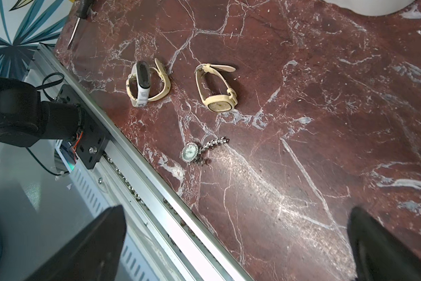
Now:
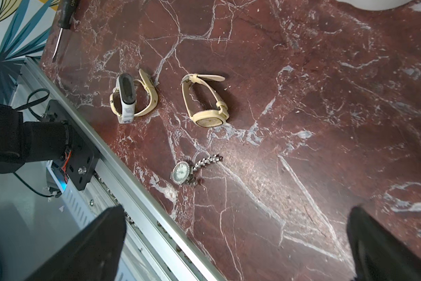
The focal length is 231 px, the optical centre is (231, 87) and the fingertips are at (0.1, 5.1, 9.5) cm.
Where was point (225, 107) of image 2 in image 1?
[234, 94]
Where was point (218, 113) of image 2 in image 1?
[228, 98]
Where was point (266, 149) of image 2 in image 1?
[269, 132]
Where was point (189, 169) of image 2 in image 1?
[197, 150]
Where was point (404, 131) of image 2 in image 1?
[390, 119]
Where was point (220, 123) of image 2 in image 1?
[229, 108]
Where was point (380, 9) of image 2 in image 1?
[375, 14]
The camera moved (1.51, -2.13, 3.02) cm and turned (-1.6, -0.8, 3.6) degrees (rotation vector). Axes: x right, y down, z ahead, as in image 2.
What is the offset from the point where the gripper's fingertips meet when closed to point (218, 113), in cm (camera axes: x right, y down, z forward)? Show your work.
Match in image 1: (228, 98)
Lens distortion: small
With the camera's turn undone = (228, 98) rotated by (1.6, 0.8, -3.6) degrees = (232, 92)
Shift in y = 92 - 113 = -21 px
Pixels from centre = 92 - 87 = 5 px
Depth = (focal length × move down - pixels from centre × move ahead) / shift = (231 × (-2.13) - 5 × 3.02) / (-21) = (-492.03 - 15.1) / (-21) = -507.13 / (-21) = 24.1 cm
Right of the camera = (x - centre x) × depth / focal length = (218 - 231) × 24.1 / 231 = -1.4 cm
Down from the camera = (y - centre y) × depth / focal length = (113 - 87) × 24.1 / 231 = 2.7 cm
From the fingertips = (right, down, depth) - fingertips = (-1.4, 2.7, 24.1) - (0.1, 5.1, 9.5) = (-1.5, -2.4, 14.6) cm
Is that point where the fingertips would close? no
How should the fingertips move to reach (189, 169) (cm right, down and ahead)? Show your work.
Match in image 1: (197, 150)
Lens distortion: small
With the camera's turn undone = (197, 150) rotated by (1.6, 0.8, -3.6) degrees = (204, 145)
Shift in y = 145 - 169 = -24 px
Pixels from centre = 145 - 87 = 58 px
Depth = (focal length × move down - pixels from centre × move ahead) / shift = (231 × (-2.13) - 58 × 3.02) / (-24) = (-492.03 - 175.16) / (-24) = -667.19 / (-24) = 27.8 cm
Right of the camera ≈ -5.1 cm
Down from the camera ≈ 9.3 cm
From the fingertips = (right, down, depth) - fingertips = (-5.1, 9.3, 27.8) - (0.1, 5.1, 9.5) = (-5.2, 4.2, 18.3) cm
Is that point where the fingertips would close? no
